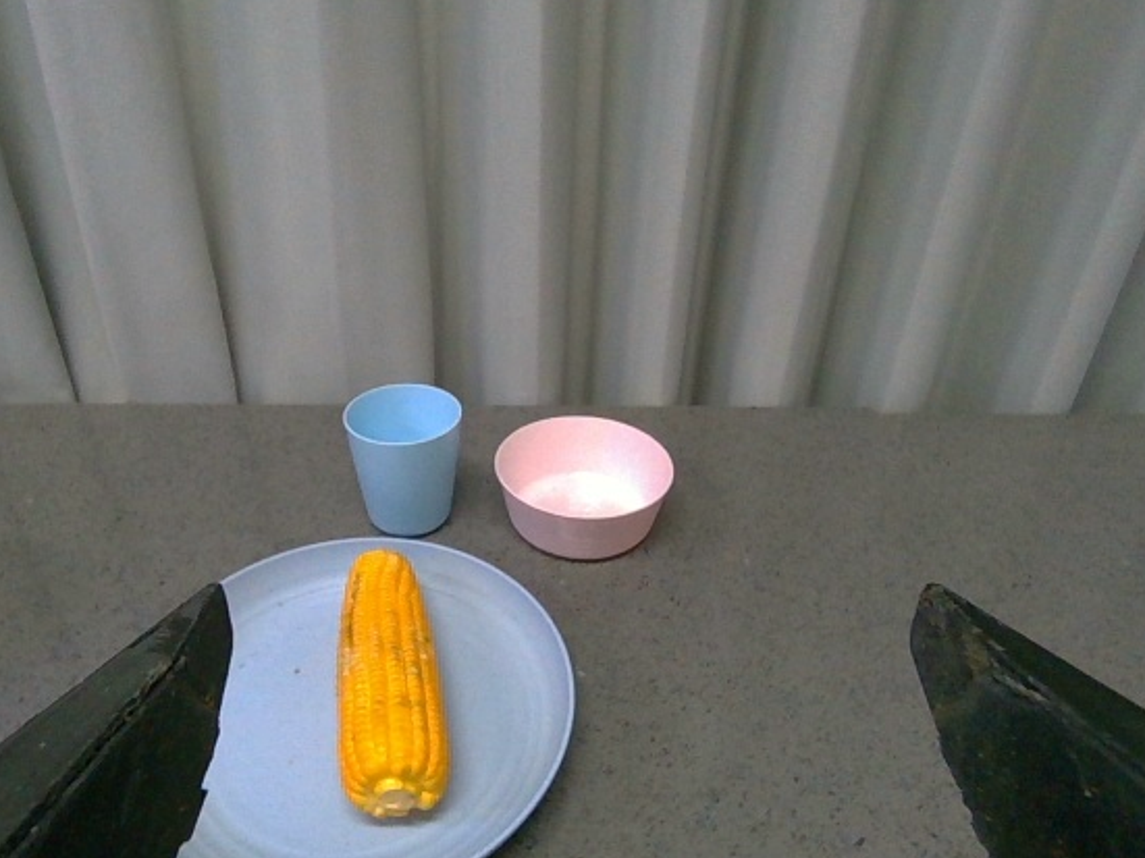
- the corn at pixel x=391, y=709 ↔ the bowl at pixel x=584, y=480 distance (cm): 27
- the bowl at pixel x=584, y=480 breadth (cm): 11
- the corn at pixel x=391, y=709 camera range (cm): 37
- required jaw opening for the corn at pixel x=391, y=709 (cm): 5
